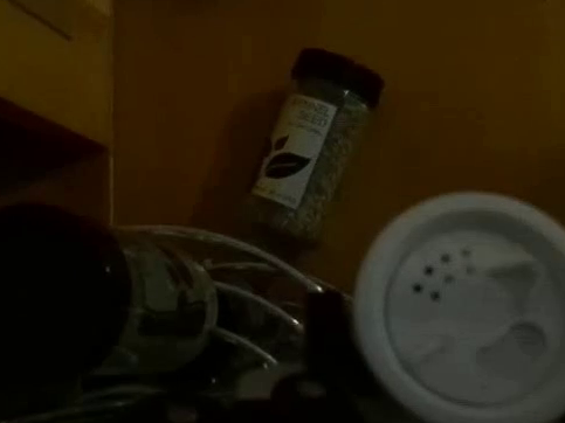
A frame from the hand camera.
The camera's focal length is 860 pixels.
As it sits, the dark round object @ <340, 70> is 3.9 cm tall.
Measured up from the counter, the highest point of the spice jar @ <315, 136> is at 4.2 cm.
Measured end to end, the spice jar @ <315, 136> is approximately 8.8 cm.
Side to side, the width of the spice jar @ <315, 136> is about 3.9 cm.
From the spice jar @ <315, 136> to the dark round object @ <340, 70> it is 3.4 cm.
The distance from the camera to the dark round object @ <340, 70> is 40.2 cm.
